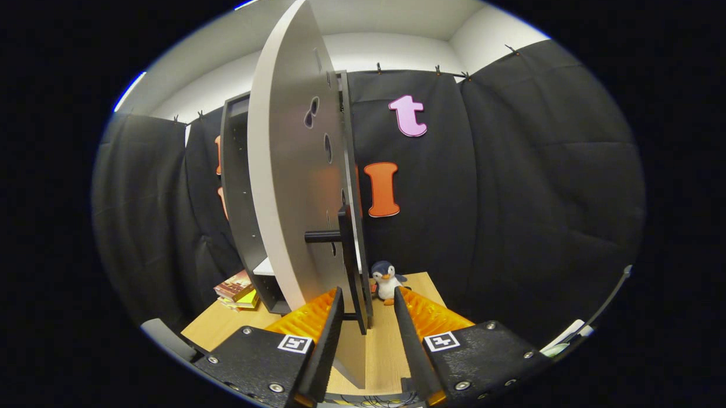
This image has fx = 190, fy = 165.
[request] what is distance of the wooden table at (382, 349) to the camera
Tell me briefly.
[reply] 47.0 centimeters or so.
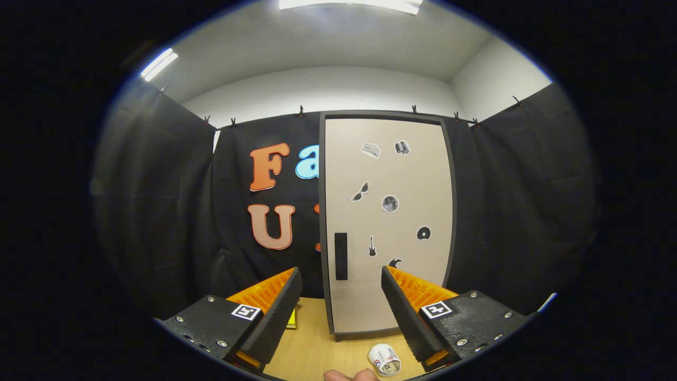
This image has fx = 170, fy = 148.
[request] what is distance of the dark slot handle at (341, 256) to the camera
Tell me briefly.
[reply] 37.8 centimeters or so.
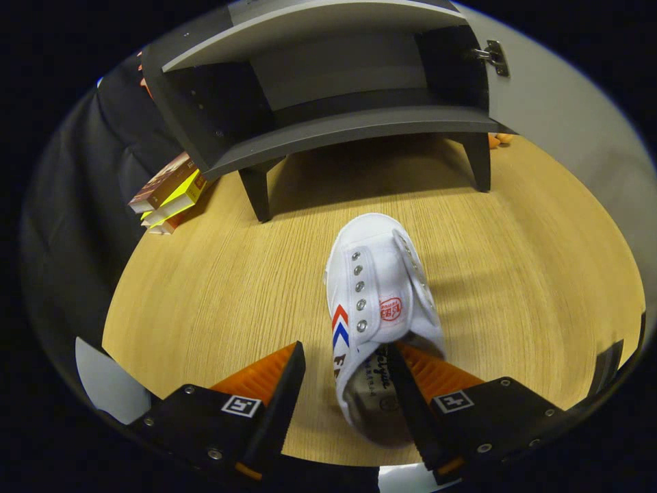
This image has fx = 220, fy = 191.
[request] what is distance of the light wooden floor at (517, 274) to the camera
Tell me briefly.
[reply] 16.2 centimeters or so.
